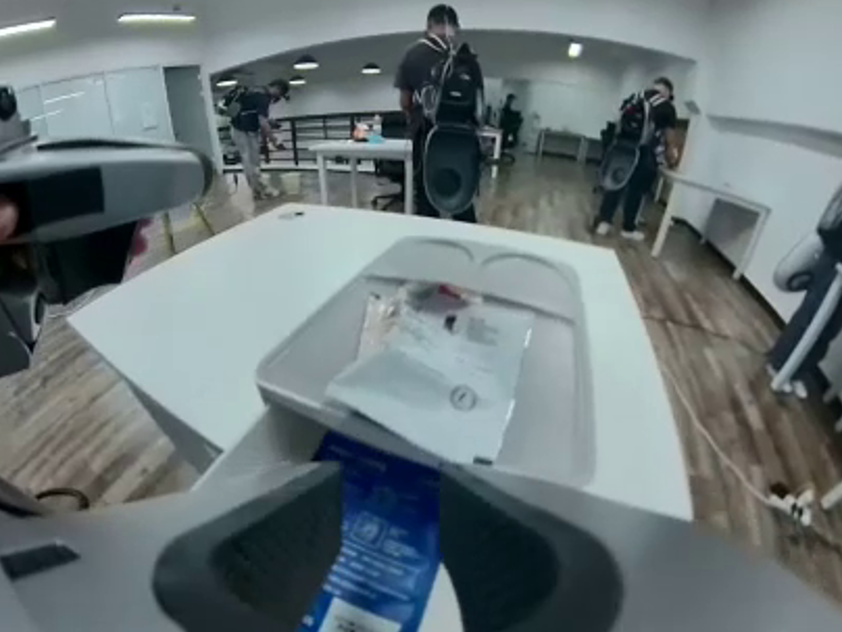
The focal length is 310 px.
Would you mind estimating how wide the white packet located at (440, 376) is? A rough figure will do.

87 mm

Checking: how far is the tray located at (557, 393) from the blue packet located at (378, 553)? A rough figure will do.

138 mm

Depth to the blue packet located at (378, 553), please. A rough figure will do.

151 mm

